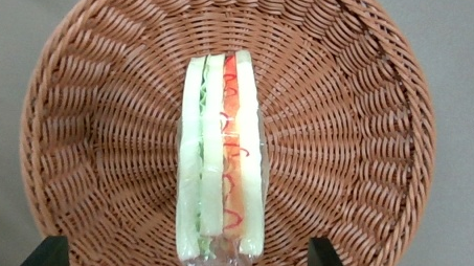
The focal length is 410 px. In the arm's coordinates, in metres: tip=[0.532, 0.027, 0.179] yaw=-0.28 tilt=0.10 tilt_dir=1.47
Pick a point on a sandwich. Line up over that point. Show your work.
Sandwich: at (221, 160)
Where the gripper would land: (201, 200)
Offset right in the image ≈ 0.011 m
Offset up in the image ≈ 0.019 m
Image right, in the arm's axes = (cos(yaw), sin(yaw)) = (cos(-0.28), sin(-0.28)) = (0.961, -0.276)
Image up, in the arm's axes = (-sin(yaw), cos(yaw)) = (0.276, 0.961)
Move = offset right × image right + offset up × image up = 0.011 × (0.961, -0.276) + 0.019 × (0.276, 0.961) = (0.016, 0.015) m
New position = tip + move = (0.532, 0.027) + (0.016, 0.015) = (0.548, 0.042) m
Length of the move = √(0.016² + 0.015²) = 0.022 m
Lined up already (within 0.02 m)? 0.022 ≥ 0.02, so no
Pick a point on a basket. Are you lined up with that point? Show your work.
Basket: at (94, 66)
Where the gripper would land: (201, 200)
Offset right in the image ≈ -0.086 m
Offset up in the image ≈ 0.079 m
Image right, in the arm's axes = (cos(yaw), sin(yaw)) = (cos(-0.28), sin(-0.28)) = (0.961, -0.276)
Image up, in the arm's axes = (-sin(yaw), cos(yaw)) = (0.276, 0.961)
Move = offset right × image right + offset up × image up = -0.086 × (0.961, -0.276) + 0.079 × (0.276, 0.961) = (-0.061, 0.100) m
New position = tip + move = (0.532, 0.027) + (-0.061, 0.100) = (0.471, 0.127) m
Length of the move = √((-0.061)² + 0.100²) = 0.117 m
Lined up (within 0.02 m)? 0.117 ≥ 0.02, so no
